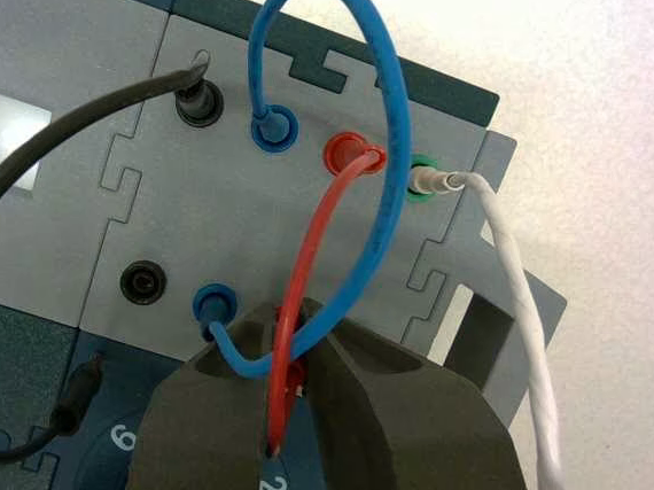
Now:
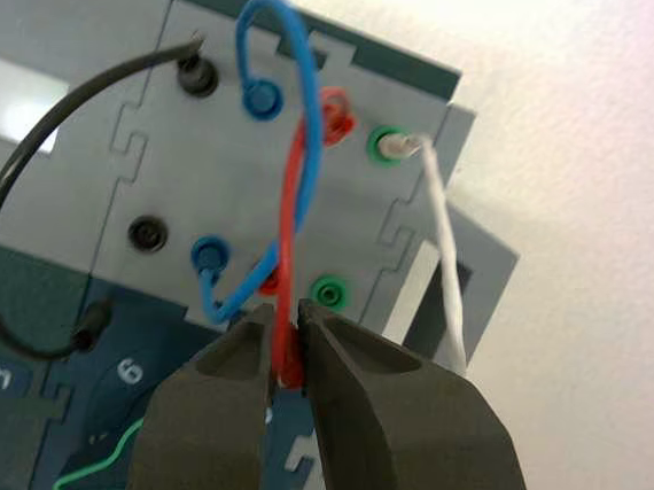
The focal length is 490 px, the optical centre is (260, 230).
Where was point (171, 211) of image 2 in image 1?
[170, 256]
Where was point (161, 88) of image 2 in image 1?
[157, 117]
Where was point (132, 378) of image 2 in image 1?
[126, 445]
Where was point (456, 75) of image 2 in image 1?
[493, 99]
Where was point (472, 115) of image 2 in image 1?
[512, 142]
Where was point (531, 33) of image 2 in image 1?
[559, 49]
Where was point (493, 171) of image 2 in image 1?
[520, 198]
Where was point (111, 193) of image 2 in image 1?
[101, 236]
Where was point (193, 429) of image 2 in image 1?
on the gripper
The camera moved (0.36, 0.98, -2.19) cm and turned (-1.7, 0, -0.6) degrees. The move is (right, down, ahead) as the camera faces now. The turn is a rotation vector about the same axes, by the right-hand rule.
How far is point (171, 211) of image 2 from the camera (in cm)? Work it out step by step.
Match in image 1: (170, 256)
Lens distortion: small
Without the rotation = (170, 256) rotated by (1.7, 0, 0.6) degrees = (170, 240)
Parallax in y = 240 − 211 = 29 px
Pixels from centre = 240 − 230 = 10 px
Depth = (focal length × move down − pixels from centre × move ahead) / parallax = (490 × 0.98 − 10 × (-2.19)) / 29 = (480.2 − (-21.9)) / 29 = 502.1 / 29 = 17.3 cm
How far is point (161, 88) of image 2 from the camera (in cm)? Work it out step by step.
Match in image 1: (157, 117)
Lens distortion: small
Without the rotation = (157, 117) rotated by (1.7, 0, 0.6) degrees = (158, 100)
Parallax in y = 100 − 88 = 12 px
Pixels from centre = 100 − 230 = -130 px
Depth = (focal length × move down − pixels from centre × move ahead) / parallax = (490 × 0.98 − (-130) × (-2.19)) / 12 = (480.2 − 284.7) / 12 = 195.5 / 12 = 16.3 cm
